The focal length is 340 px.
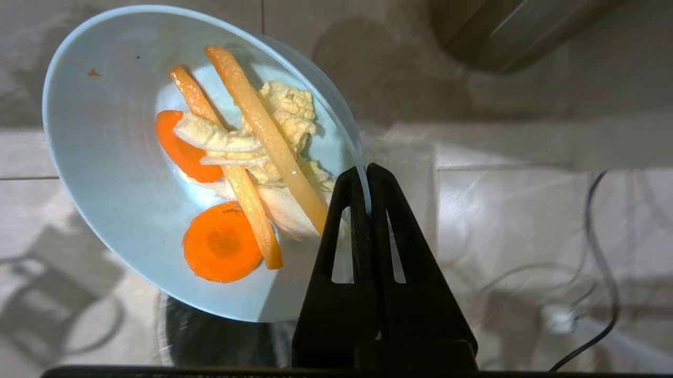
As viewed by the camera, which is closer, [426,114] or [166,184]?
[166,184]

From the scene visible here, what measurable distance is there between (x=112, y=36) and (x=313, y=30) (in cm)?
55.9

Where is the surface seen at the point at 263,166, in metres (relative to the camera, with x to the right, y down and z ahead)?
(-0.030, -0.010, 0.136)

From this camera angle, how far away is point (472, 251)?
59.1cm

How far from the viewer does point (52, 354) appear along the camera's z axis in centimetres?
54.0

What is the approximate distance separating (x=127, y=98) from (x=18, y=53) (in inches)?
25.53

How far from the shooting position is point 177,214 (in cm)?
15.5

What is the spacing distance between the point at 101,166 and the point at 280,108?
74 millimetres

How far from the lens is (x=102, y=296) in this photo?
0.550 m

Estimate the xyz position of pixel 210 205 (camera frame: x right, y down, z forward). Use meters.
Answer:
(-0.061, 0.007, 0.160)

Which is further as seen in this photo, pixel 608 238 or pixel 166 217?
pixel 608 238

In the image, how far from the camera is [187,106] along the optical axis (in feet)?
0.449

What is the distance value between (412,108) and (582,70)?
291mm

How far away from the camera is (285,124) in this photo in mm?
129

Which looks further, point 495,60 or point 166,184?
point 495,60

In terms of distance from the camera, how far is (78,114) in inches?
4.57

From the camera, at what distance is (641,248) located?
0.618m

